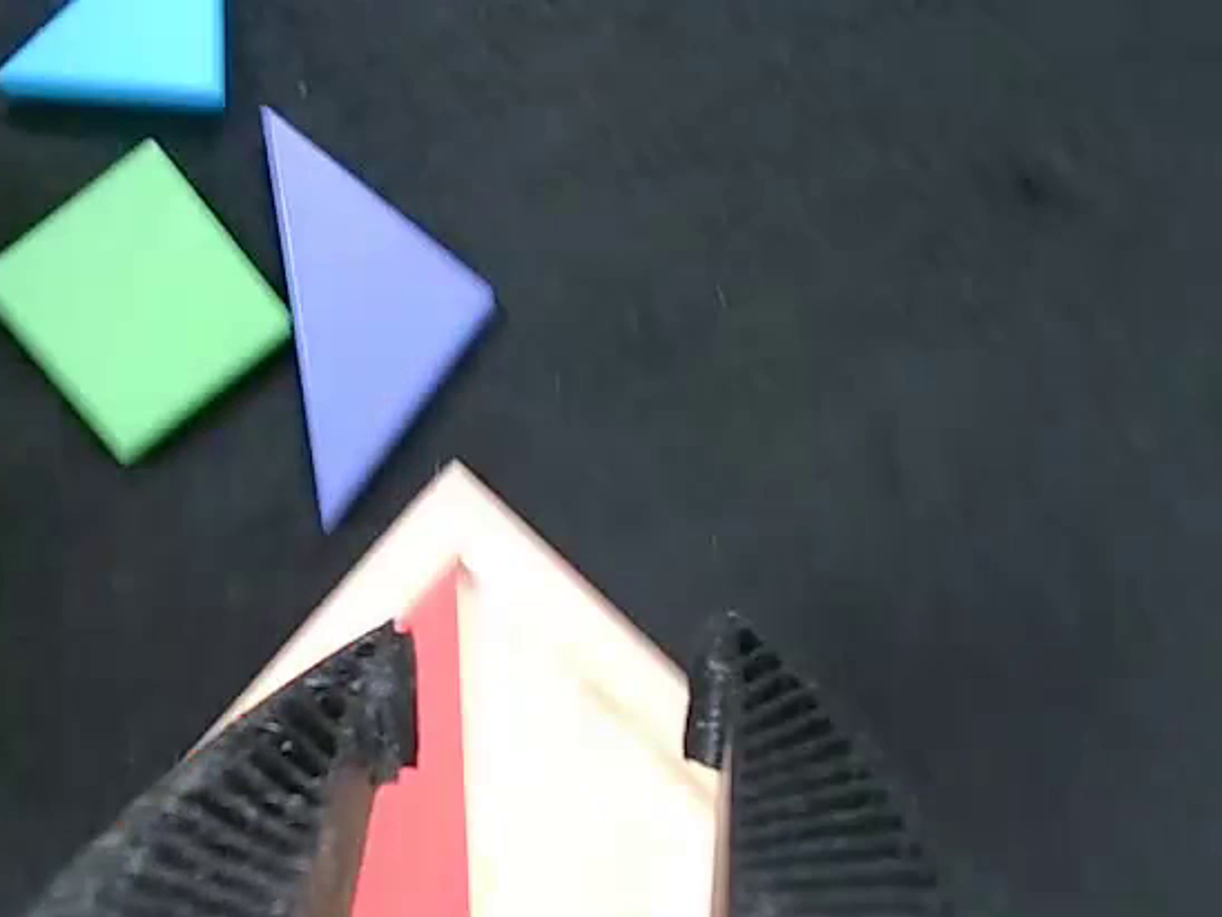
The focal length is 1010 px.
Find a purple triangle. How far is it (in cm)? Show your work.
Position in the image: (366, 300)
Endpoints: (292, 320), (491, 291)
Apparent size = sqrt((491 - 292)^2 + (320 - 291)^2) = 201 px
True size ≈ 3.5 cm
Distance = focal length * true size / apparent size = 1010 * 3.5 / 201 = 17.6 cm
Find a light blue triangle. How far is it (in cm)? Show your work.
Position in the image: (130, 56)
Endpoints: (10, 56), (226, 56)
Apparent size = 226 - 10 = 216 px
True size ≈ 3.4 cm
Distance = focal length * true size / apparent size = 1010 * 3.4 / 216 = 15.9 cm
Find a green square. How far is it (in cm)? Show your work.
Position in the image: (130, 295)
Endpoints: (45, 376), (227, 231)
Apparent size = sqrt((227 - 45)^2 + (376 - 231)^2) = 233 px
True size ≈ 3.8 cm
Distance = focal length * true size / apparent size = 1010 * 3.8 / 233 = 16.5 cm
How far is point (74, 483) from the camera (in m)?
0.173
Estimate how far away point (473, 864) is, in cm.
19.0
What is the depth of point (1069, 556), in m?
0.203
